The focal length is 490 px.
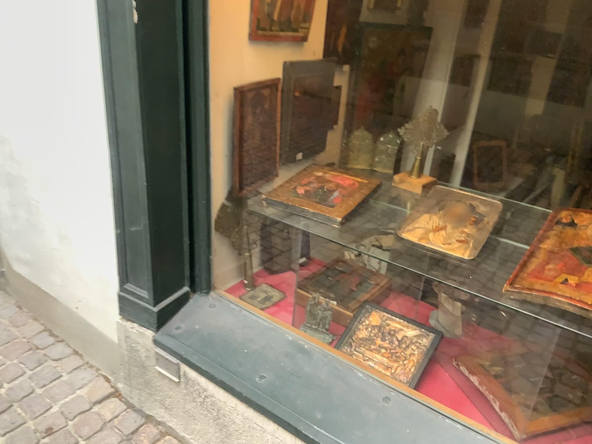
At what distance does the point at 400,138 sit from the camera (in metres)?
1.17

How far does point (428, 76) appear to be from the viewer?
1.09m

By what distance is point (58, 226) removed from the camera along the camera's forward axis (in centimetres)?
195

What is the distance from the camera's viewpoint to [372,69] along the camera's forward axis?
3.78 ft

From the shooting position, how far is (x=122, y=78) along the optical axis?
1.41 m

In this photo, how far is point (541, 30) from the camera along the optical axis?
91 cm

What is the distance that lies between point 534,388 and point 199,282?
1.08 meters

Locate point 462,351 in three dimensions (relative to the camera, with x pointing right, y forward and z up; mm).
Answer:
(539, 1554, -406)

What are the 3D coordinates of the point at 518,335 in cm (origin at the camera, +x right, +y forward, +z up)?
(52, 113, -26)

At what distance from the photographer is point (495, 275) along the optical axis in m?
1.21

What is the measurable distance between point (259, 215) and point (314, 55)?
604 mm

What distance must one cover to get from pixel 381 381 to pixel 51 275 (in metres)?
1.52

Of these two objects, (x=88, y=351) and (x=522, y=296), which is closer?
(x=522, y=296)

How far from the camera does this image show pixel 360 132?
1.23 m

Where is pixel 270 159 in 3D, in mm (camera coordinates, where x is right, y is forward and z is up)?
(-74, 1780, 226)

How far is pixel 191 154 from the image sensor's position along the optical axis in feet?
5.01

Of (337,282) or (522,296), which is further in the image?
(337,282)

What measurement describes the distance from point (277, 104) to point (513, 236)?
93 centimetres

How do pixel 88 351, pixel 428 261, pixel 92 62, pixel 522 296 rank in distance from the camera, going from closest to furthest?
pixel 522 296 → pixel 428 261 → pixel 92 62 → pixel 88 351

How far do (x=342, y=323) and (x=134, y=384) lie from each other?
32.9 inches

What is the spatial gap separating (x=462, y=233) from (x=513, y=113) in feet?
1.47

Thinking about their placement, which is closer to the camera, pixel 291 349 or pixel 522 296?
pixel 522 296

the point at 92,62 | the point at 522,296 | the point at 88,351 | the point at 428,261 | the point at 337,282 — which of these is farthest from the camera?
the point at 88,351
